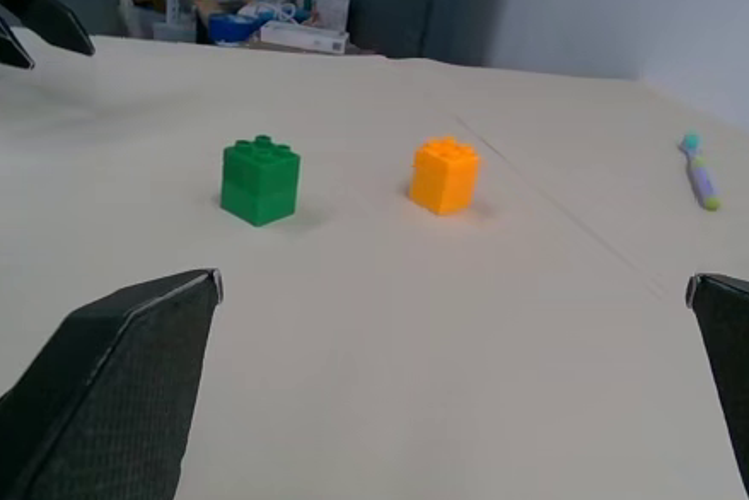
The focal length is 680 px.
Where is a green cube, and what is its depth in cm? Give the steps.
Pixel: (261, 171)
Edge pixels: (257, 226), (263, 135)
Size in pixels = √((263 − 257)² + (226 − 135)²) = 91 px
True size ≈ 5.1 cm
Depth = focal length × true size ÷ size in pixels = 680 × 5.1 ÷ 91 = 38.1 cm
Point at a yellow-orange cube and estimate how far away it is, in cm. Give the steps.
Pixel: (447, 164)
Edge pixels: (436, 212), (452, 138)
Size in pixels = √((452 − 436)² + (212 − 138)²) = 76 px
True size ≈ 5.0 cm
Depth = focal length × true size ÷ size in pixels = 680 × 5.0 ÷ 76 = 44.7 cm
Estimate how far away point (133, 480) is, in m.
0.071
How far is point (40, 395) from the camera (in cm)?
6.2
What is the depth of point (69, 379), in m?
0.064
